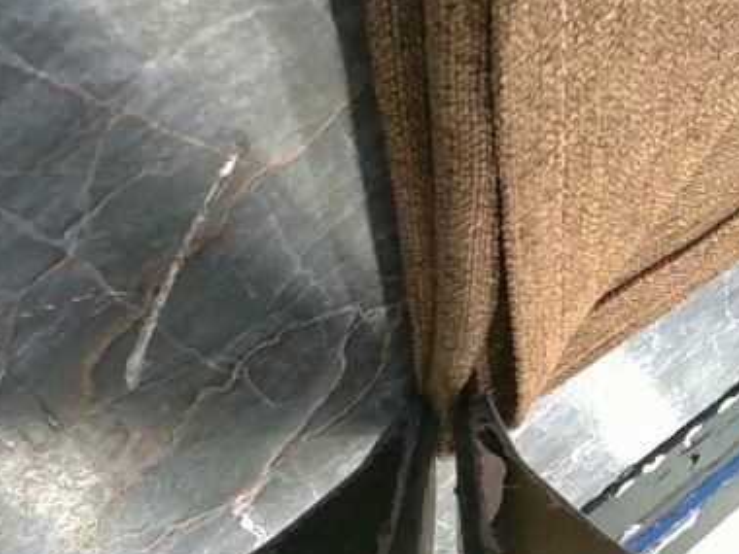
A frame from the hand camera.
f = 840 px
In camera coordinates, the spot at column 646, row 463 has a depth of 25 centimeters.
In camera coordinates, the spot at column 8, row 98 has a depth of 8 centimeters.
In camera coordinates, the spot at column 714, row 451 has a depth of 28 centimeters.
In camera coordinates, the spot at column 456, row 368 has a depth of 13 centimeters.
